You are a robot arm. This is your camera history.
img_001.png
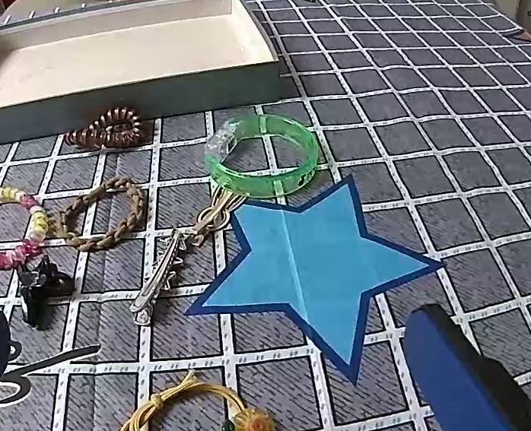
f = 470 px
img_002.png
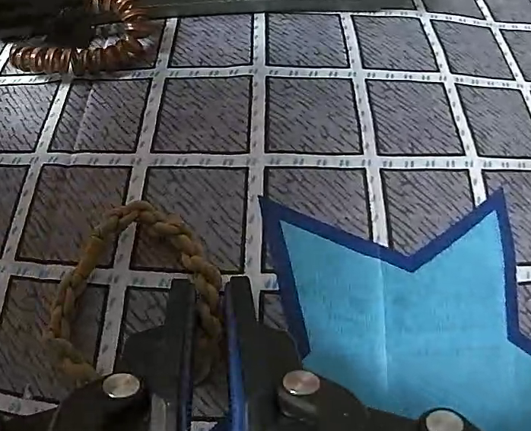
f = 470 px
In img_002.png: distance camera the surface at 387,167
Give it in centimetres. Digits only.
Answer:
15.6
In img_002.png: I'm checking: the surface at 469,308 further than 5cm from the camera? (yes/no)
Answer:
yes
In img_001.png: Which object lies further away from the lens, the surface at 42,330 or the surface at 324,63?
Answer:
surface at 324,63
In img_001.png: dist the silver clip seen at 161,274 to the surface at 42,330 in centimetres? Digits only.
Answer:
6.9
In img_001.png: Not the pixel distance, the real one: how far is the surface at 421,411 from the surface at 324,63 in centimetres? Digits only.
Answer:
31.8
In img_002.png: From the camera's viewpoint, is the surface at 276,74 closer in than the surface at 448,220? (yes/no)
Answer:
no
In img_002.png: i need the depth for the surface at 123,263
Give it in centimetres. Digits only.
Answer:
13.6
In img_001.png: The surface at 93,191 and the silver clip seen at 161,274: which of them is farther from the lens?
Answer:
surface at 93,191
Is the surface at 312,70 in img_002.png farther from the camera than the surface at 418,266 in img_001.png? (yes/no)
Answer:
no
